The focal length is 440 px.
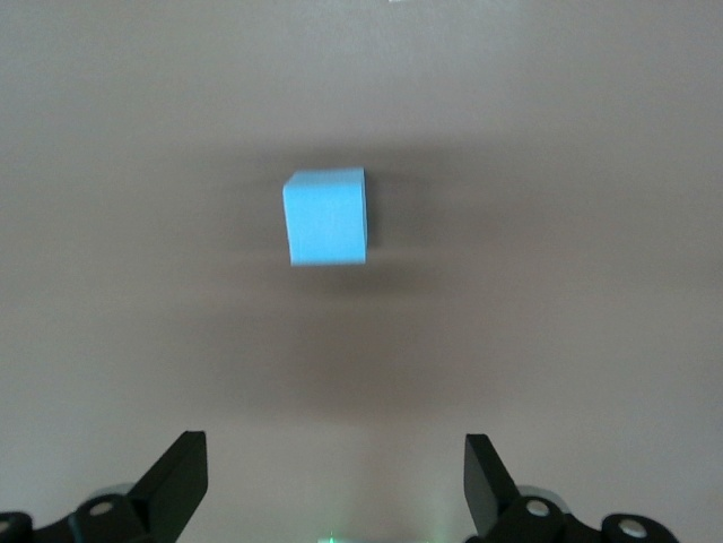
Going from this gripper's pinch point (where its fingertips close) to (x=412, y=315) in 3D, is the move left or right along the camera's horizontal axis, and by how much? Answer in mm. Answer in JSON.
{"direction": "right", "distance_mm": 57}

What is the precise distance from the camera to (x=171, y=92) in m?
0.347

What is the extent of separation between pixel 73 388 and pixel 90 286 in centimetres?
14.0

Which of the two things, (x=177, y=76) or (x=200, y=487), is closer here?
(x=200, y=487)

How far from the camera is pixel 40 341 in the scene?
456 millimetres

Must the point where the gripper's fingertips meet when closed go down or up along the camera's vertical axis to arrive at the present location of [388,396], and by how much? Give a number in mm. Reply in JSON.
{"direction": "down", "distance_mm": 68}

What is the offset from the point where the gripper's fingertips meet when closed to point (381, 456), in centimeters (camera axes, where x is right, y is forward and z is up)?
(2.9, 35.1, -15.0)

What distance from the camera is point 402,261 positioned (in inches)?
15.98

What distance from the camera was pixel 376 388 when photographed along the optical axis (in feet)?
1.547

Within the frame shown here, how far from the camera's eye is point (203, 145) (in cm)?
36.4

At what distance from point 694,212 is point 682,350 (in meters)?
0.149

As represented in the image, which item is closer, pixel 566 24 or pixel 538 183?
pixel 566 24

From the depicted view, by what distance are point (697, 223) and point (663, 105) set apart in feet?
0.370

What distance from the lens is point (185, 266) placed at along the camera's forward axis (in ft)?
1.358

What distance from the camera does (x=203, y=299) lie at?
429 millimetres

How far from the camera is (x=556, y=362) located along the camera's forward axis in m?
0.450

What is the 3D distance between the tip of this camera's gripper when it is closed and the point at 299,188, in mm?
210

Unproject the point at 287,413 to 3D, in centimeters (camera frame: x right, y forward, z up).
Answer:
(-8.7, 49.0, -15.4)

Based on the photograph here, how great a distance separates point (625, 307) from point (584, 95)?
20.5 centimetres

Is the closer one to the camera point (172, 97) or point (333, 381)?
point (172, 97)

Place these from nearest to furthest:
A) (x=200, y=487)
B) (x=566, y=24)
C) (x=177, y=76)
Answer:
(x=200, y=487) < (x=566, y=24) < (x=177, y=76)

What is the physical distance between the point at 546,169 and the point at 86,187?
1.306 feet

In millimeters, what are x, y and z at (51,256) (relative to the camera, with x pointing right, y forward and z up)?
(-298, 413, 19)

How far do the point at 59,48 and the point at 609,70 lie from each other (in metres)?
0.423

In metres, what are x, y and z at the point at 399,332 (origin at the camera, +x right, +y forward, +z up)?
(0.034, 0.440, -0.056)

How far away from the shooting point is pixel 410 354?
0.451 metres

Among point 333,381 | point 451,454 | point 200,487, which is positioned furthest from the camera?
point 451,454
